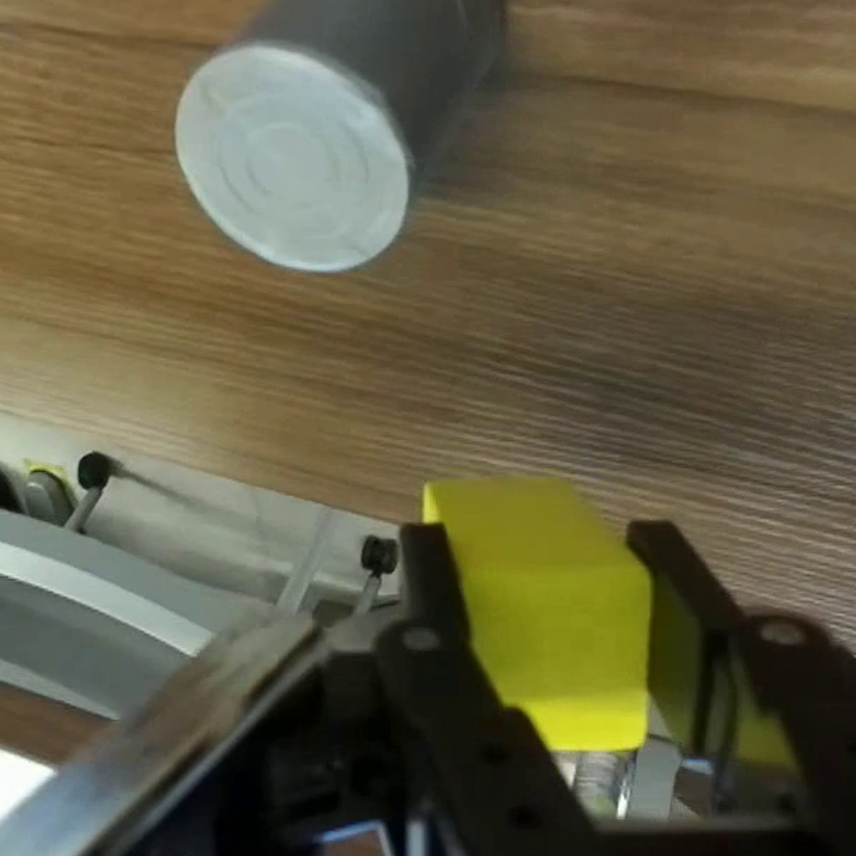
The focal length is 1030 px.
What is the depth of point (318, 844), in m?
0.12
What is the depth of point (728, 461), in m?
0.26
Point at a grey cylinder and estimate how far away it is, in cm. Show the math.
Pixel: (321, 107)
Endpoints: (239, 37), (440, 150)
Size in pixels = sqrt((440 - 239)^2 + (150 - 37)^2) = 231 px
True size: about 3.7 cm
Depth = focal length * true size / size in pixels = 1030 * 3.7 / 231 = 16.5 cm
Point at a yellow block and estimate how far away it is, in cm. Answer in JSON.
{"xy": [553, 575], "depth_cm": 14.9}
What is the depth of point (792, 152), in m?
0.20
